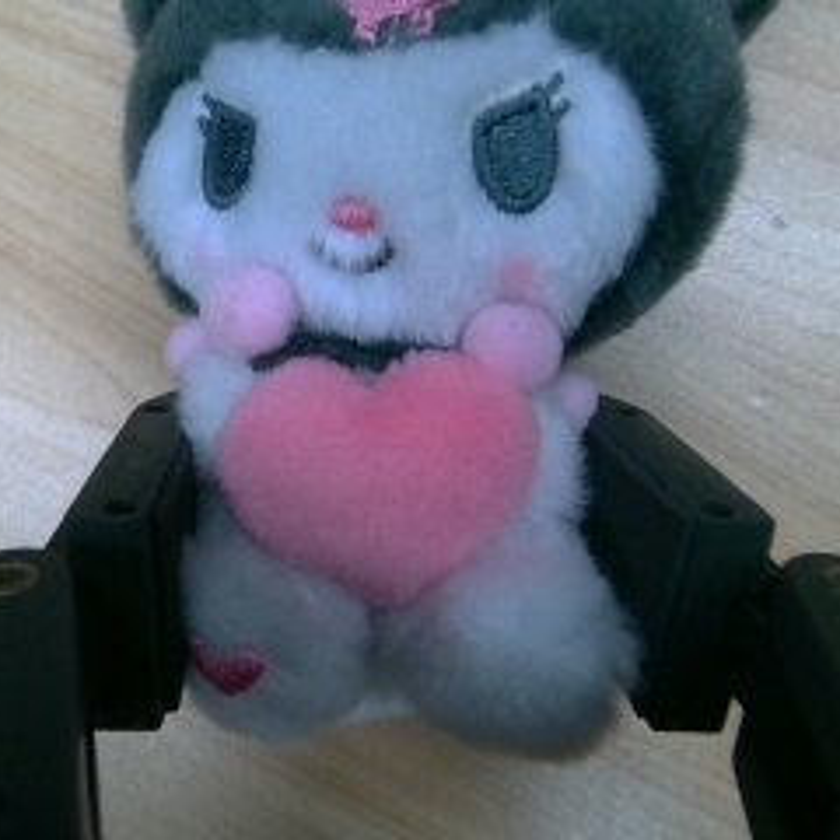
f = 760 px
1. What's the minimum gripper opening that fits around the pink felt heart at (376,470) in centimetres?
2.9 cm
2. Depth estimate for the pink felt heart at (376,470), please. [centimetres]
7.2 cm
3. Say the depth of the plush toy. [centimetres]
7.3 cm
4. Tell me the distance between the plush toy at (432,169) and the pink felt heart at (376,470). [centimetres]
2.9 cm
